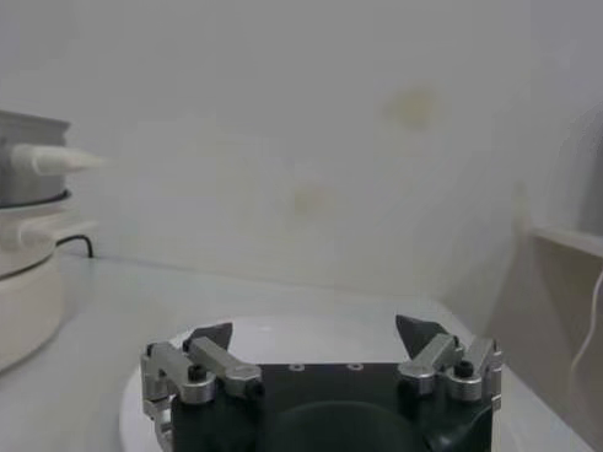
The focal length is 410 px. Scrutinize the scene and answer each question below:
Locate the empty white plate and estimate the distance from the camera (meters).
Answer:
(133, 412), 0.293 meters

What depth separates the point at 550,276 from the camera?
71.8 centimetres

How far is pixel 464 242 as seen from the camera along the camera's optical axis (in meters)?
0.707

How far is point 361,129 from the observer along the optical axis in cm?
66.9

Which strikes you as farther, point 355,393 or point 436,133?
point 436,133

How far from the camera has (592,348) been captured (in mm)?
710

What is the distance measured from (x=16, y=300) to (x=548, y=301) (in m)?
0.793

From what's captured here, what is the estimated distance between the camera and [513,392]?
43.0cm

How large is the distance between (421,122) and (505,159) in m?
0.157

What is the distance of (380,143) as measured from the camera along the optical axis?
67.3 cm

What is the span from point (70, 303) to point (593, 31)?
879 millimetres

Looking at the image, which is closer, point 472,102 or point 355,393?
point 355,393

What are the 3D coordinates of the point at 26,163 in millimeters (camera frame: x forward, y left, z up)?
(314, 216, 49)

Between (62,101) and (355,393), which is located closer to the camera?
(355,393)

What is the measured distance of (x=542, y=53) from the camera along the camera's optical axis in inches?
25.84

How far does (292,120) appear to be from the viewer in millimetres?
665

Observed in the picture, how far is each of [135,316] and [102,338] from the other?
6.2cm

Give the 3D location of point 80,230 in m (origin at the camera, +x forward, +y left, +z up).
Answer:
(0.370, 0.204, -0.004)
